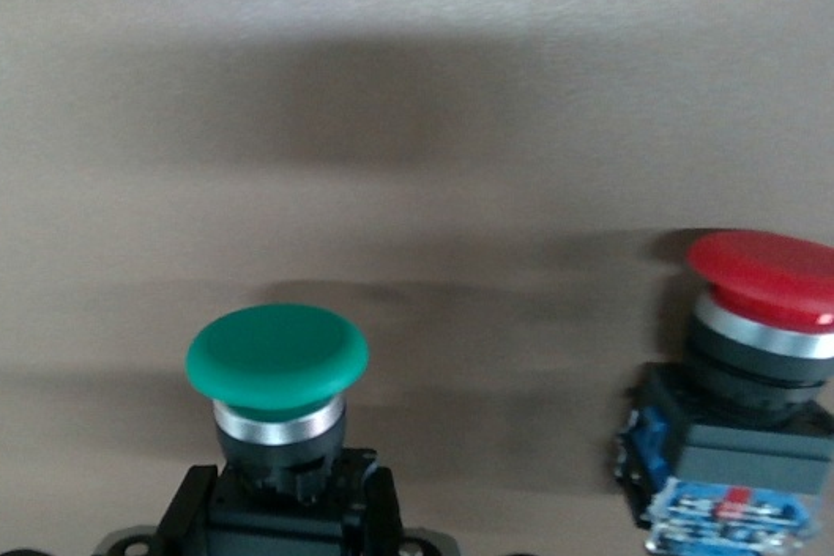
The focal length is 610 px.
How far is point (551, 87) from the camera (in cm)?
14.5
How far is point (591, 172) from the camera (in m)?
0.15
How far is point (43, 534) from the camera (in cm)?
21.5
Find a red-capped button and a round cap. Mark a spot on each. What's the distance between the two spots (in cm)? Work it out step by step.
Red-capped button: at (773, 279), depth ~ 12.4 cm
Round cap: at (271, 359), depth ~ 12.6 cm
Difference across the image ~ 10.4 cm
Depth difference = 12.6 - 12.4 = 0.2 cm
Total distance = sqrt(difference across the image**2 + depth difference**2) = sqrt(10.4**2 + 0.2**2) = 10.4 cm
